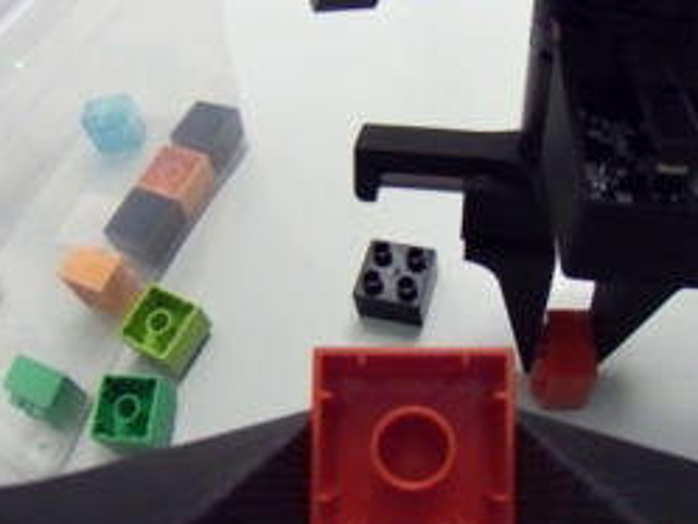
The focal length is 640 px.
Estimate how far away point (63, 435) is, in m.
0.27
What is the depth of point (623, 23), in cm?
16.0
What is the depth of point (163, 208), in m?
0.30
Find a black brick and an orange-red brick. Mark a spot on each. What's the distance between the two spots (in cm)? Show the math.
Black brick: pixel (399, 281), depth: about 28.2 cm
Orange-red brick: pixel (416, 449), depth: about 9.7 cm
Offset across the image: about 2.0 cm
Depth offset = 28.2 - 9.7 = 18.5 cm
Distance = sqrt(offset across the image^2 + depth offset^2) = sqrt(2.0^2 + 18.5^2) = 18.6 cm
